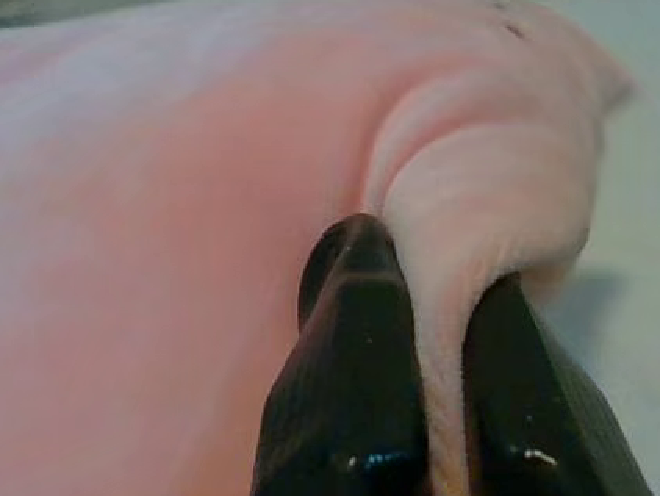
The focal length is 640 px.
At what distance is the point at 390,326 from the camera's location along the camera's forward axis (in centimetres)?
6.4

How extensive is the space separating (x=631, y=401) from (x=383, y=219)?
0.309 m

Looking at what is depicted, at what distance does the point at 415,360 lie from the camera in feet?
0.200

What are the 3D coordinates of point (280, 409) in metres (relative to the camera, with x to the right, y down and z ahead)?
(-0.005, 0.015, 0.062)

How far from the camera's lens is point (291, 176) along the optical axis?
120 millimetres

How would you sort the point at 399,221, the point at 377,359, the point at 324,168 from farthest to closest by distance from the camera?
the point at 324,168 → the point at 399,221 → the point at 377,359

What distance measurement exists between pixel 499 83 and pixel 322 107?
3.6cm

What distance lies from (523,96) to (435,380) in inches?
3.12

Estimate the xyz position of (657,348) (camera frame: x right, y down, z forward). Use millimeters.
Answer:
(190, 58, 368)

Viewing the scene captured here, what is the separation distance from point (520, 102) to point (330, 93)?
3.8 cm

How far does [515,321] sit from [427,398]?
0.039ft

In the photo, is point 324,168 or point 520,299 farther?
point 324,168

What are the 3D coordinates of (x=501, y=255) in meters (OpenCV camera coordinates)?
(0.019, 0.001, 0.071)

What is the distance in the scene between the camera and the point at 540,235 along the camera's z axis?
0.077 m

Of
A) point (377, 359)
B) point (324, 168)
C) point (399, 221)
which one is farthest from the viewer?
point (324, 168)

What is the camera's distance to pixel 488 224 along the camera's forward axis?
0.245ft

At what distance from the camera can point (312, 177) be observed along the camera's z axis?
11.9cm

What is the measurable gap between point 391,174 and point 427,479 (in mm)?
58

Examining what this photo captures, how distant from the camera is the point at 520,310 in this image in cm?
6.6

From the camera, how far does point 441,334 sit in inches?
2.57

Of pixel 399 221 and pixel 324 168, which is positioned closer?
pixel 399 221

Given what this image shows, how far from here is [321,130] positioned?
12.4 cm
